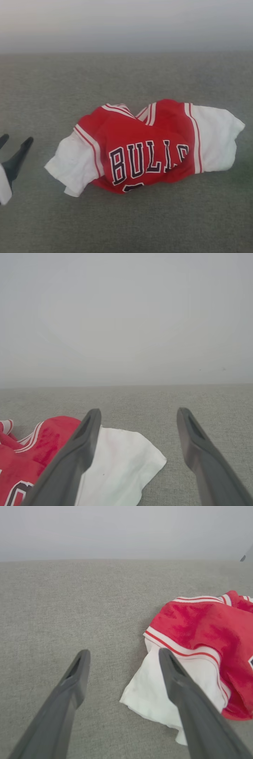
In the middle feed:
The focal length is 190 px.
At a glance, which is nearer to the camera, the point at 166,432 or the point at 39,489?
the point at 39,489

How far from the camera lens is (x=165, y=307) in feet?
1.519

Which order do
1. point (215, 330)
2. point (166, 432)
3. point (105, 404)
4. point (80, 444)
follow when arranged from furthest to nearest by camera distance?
point (215, 330), point (105, 404), point (166, 432), point (80, 444)

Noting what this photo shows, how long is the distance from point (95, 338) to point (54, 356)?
5.94 inches

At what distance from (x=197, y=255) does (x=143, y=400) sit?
336mm

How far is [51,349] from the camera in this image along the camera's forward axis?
57.6 cm

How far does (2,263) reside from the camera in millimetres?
475

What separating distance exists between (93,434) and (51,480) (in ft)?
0.093

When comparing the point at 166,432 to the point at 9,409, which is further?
the point at 9,409

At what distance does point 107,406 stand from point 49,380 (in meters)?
0.362

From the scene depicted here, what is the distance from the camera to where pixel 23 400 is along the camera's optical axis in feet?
1.395

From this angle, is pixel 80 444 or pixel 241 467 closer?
pixel 80 444

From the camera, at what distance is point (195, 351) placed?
505 mm

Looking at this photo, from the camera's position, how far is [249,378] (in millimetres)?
518

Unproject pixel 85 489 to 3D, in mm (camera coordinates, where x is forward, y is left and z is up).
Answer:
(211, 47, -125)

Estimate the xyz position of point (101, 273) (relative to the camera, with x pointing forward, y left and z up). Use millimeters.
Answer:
(450, 59, 253)

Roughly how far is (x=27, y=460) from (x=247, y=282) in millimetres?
528

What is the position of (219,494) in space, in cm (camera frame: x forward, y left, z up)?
(5.9, -3.0, -3.8)

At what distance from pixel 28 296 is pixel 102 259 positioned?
0.225 m

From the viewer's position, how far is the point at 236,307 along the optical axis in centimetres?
43.4

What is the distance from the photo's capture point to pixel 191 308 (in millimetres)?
454

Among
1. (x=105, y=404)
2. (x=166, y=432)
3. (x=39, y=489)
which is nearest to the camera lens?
(x=39, y=489)

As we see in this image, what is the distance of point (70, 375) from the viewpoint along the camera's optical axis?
61.2cm
